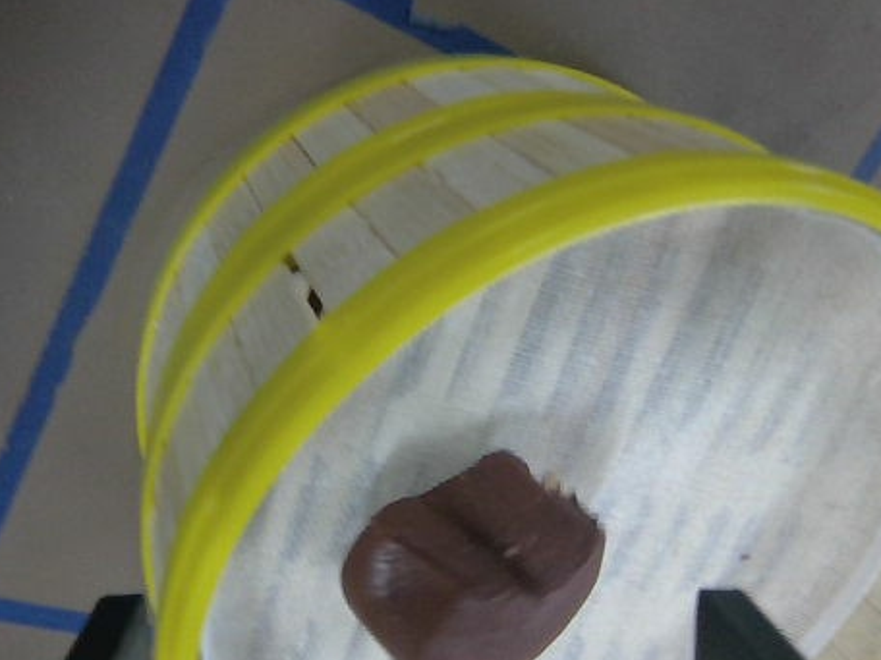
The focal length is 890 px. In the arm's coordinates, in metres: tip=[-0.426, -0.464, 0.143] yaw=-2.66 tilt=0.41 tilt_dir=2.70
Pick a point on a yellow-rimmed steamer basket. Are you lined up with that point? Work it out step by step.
Yellow-rimmed steamer basket: at (470, 259)
Going straight down, the gripper lands at: (332, 430)
Gap right in the image ~ 0.020 m
Gap up in the image ~ 0.055 m
Image right, in the arm's axes = (cos(yaw), sin(yaw)) = (cos(-2.66), sin(-2.66)) = (-0.886, -0.463)
Image up, in the arm's axes = (-sin(yaw), cos(yaw)) = (0.463, -0.886)
Move = gap right * image right + gap up * image up = 0.020 * (-0.886, -0.463) + 0.055 * (0.463, -0.886) = (0.008, -0.058) m
New position = tip + move = (-0.426, -0.464) + (0.008, -0.058) = (-0.418, -0.522) m
Distance to move = sqrt(0.008**2 + (-0.058)**2) = 0.059 m
Lined up (within 0.02 m)? 0.059 >= 0.02, so no
